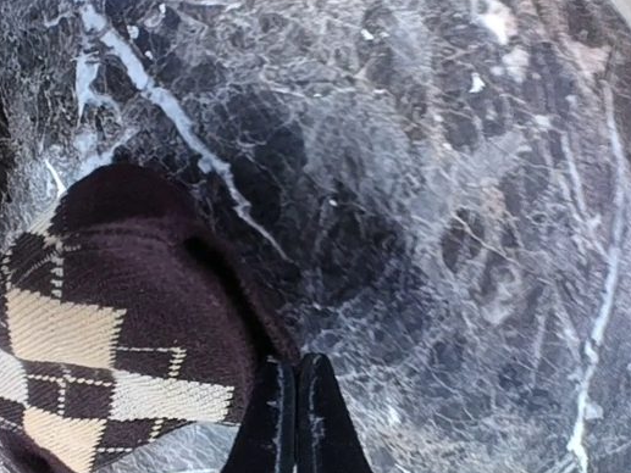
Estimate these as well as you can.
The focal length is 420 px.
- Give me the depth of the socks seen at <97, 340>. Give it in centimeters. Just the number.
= 9.4
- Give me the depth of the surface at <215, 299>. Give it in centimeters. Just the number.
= 8.8
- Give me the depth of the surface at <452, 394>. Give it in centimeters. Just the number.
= 13.7
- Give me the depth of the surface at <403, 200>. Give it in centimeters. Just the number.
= 12.2
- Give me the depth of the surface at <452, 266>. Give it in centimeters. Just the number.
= 12.6
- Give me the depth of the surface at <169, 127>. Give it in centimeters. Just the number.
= 11.8
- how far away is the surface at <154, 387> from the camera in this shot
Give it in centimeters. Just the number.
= 10.3
